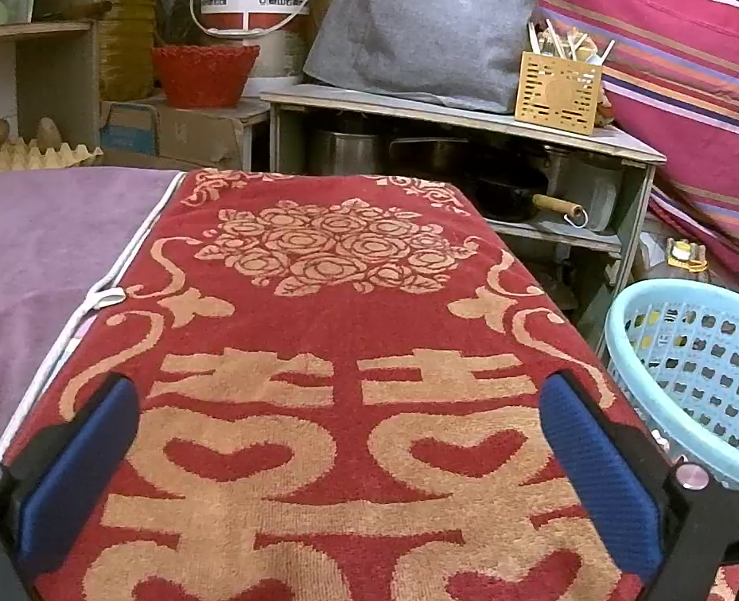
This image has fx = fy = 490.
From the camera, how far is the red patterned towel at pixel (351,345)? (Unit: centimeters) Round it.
Roughly 30 centimeters from the viewpoint.
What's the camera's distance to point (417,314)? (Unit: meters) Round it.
Approximately 0.34 meters.
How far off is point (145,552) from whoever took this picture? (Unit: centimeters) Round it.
The camera is 16 centimeters from point (145,552).
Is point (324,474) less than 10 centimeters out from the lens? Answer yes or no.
no
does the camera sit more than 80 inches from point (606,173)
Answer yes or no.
no
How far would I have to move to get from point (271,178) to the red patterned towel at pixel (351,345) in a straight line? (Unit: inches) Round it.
About 13 inches, straight-line.
